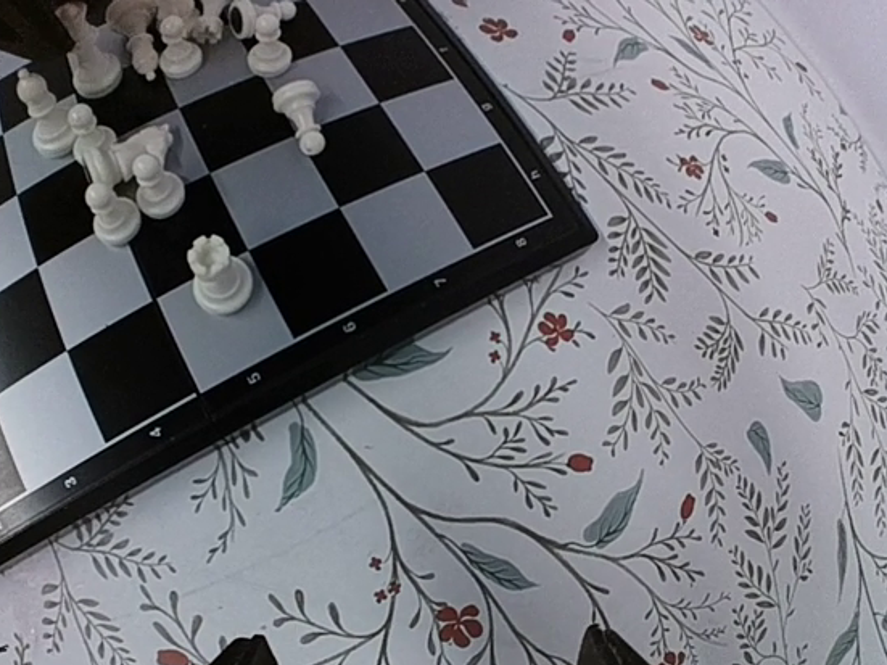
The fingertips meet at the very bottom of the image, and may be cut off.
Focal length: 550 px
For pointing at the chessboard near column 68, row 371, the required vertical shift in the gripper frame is up.
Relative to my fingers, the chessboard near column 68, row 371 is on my left.
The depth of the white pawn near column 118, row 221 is 0.15m.
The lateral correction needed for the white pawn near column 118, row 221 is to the left.
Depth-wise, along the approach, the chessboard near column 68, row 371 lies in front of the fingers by 0.07m.
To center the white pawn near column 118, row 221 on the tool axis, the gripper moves 0.09m left and 0.07m up.
